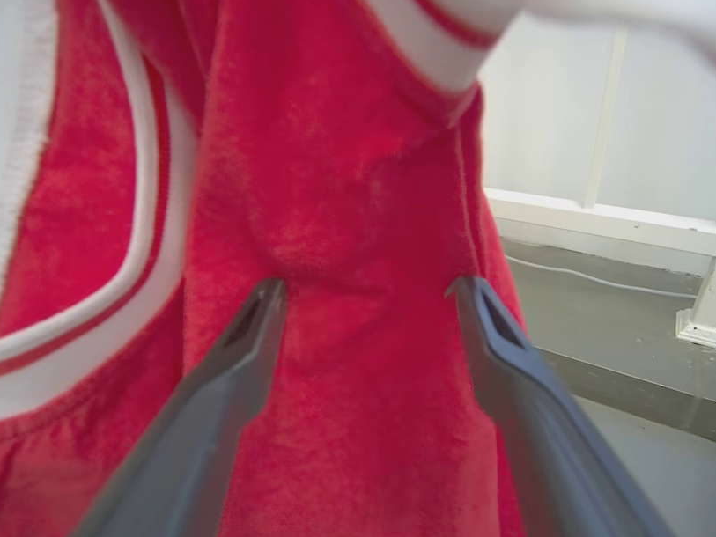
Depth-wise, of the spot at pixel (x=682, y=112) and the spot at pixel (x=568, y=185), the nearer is the spot at pixel (x=682, y=112).
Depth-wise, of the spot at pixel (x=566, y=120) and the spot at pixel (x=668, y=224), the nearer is the spot at pixel (x=668, y=224).
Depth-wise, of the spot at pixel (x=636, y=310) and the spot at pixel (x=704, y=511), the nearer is the spot at pixel (x=704, y=511).
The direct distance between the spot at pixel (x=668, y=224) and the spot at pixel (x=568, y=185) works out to 0.302 m.
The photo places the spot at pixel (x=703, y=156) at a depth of 0.762 m.
